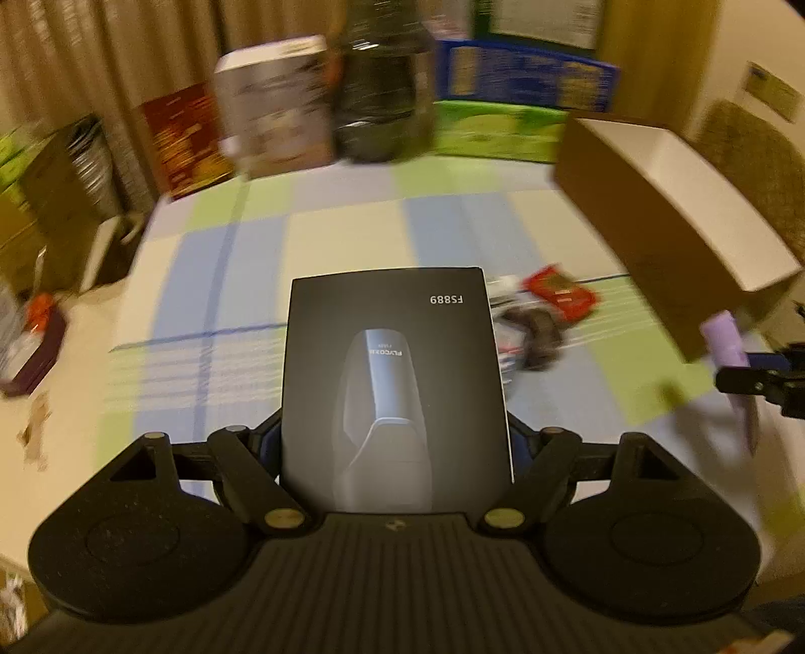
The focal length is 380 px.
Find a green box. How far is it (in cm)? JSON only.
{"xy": [493, 130], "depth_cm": 49.7}
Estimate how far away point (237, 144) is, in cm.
45.3
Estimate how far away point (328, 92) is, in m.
0.437
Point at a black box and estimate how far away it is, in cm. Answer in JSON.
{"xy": [395, 409], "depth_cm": 11.9}
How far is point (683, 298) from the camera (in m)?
0.305
